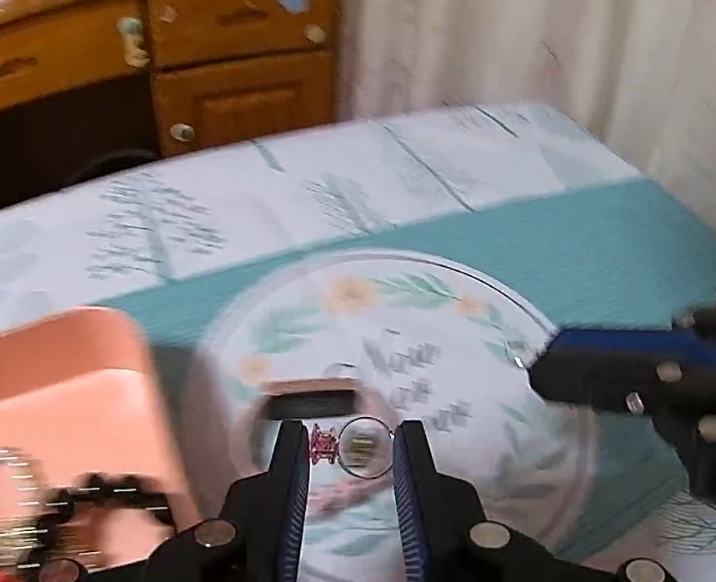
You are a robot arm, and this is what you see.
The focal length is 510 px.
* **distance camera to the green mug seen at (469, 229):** Not in the image
* **sensor-to-pink charm seen at (324, 445) distance:** 22 cm
* **the surface at (516, 376) camera range:** 26 cm
* **range to the surface at (24, 160):** 103 cm
* **pink tray position in the image:** (29, 378)
